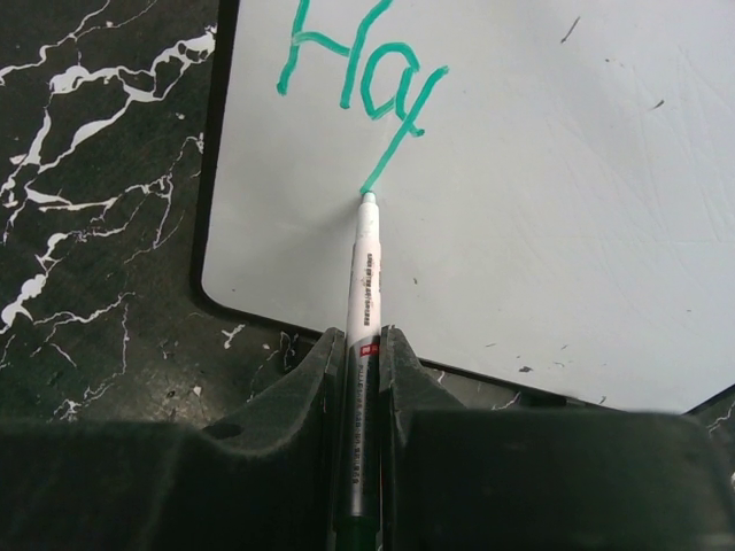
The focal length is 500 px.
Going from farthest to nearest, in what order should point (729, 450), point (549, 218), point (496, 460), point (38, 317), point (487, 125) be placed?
point (729, 450)
point (38, 317)
point (549, 218)
point (487, 125)
point (496, 460)

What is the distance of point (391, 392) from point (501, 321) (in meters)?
0.158

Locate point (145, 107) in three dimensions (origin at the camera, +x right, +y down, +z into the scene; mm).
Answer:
(-121, -92, 276)

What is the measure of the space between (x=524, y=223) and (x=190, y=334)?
0.184 metres

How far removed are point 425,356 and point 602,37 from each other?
0.582ft

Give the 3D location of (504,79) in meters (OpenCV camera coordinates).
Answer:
(0.043, -0.062, 0.155)

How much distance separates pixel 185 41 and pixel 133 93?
0.042 metres

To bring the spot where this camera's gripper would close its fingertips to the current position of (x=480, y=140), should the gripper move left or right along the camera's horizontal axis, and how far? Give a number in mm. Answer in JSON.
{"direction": "right", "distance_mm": 41}

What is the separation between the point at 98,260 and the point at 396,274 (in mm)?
160

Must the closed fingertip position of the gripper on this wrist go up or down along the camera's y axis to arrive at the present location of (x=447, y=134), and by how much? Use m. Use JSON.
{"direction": "up", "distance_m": 0.068}

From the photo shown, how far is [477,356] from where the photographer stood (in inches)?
10.50

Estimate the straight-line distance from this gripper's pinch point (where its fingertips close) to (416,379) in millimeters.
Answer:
46

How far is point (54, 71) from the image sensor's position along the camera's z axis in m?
0.268

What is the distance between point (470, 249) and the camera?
0.209 metres

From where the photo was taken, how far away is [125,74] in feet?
0.903

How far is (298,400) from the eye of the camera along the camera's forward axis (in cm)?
9.4

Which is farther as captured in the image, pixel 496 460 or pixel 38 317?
pixel 38 317

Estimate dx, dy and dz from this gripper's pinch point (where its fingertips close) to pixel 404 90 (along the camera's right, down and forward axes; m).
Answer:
(0.014, -0.079, 0.012)

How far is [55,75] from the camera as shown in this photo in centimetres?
26.8

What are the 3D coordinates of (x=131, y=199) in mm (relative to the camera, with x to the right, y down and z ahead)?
(-126, -41, 271)

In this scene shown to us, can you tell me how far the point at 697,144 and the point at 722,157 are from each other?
0.039 feet

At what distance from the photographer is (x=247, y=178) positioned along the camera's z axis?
0.197m

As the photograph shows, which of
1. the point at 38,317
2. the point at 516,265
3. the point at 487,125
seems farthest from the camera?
the point at 38,317

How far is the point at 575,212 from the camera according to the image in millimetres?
189

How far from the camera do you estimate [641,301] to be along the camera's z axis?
221 millimetres

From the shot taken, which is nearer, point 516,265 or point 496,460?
point 496,460

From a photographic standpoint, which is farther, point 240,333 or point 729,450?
point 729,450
